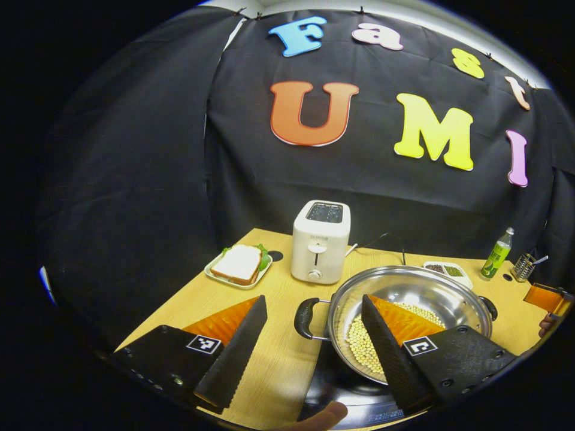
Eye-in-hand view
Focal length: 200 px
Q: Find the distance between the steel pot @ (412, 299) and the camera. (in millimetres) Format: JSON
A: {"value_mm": 280}
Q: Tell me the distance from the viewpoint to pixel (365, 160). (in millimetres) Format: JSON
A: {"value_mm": 590}
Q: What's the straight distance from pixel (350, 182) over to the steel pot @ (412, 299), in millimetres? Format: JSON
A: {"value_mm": 469}
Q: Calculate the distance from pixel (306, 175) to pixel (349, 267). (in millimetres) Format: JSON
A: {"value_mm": 378}
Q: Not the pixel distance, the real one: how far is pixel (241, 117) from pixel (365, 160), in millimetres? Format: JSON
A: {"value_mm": 498}
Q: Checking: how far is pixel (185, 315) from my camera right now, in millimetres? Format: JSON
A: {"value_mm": 293}
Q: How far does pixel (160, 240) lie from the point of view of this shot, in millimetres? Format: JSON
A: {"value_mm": 561}
